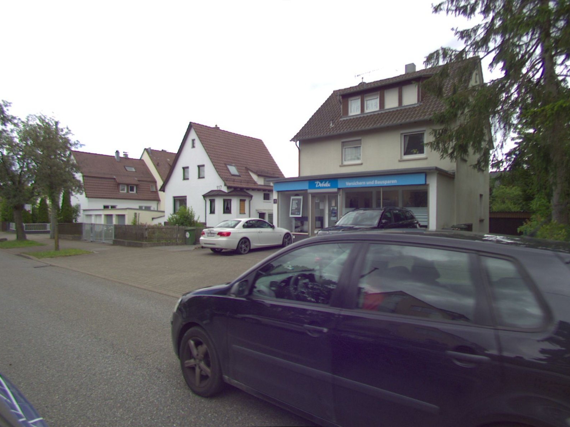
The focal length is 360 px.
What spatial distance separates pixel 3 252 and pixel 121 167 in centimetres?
3301

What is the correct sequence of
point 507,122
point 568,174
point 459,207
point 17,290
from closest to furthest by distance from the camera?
point 17,290, point 568,174, point 507,122, point 459,207

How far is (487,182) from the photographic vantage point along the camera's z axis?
70.0 feet

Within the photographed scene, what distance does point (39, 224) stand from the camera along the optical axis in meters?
39.2

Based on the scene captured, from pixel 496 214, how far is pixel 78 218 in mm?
46245

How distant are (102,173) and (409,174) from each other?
43.9m

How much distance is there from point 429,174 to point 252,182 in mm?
19745

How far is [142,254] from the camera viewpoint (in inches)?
596

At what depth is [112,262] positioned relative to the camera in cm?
1298

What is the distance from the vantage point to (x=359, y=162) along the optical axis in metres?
18.3

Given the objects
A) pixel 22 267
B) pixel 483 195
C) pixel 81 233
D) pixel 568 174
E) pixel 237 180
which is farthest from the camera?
pixel 237 180

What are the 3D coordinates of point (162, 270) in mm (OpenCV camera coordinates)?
(-3658, 1663, 10705)

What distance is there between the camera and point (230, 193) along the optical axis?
95.3 feet

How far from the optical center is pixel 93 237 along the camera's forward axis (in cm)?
2292

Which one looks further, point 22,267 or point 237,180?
point 237,180

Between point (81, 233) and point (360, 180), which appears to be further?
point (81, 233)

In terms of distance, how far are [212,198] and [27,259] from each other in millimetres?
15200

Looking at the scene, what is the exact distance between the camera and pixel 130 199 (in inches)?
1893

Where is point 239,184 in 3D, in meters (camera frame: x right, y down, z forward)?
(-3.82, -2.36, 29.79)

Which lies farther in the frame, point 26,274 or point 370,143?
point 370,143

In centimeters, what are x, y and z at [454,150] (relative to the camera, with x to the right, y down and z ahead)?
(633, -228, 1318)

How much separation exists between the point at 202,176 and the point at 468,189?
70.2ft

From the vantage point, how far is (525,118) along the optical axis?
892cm
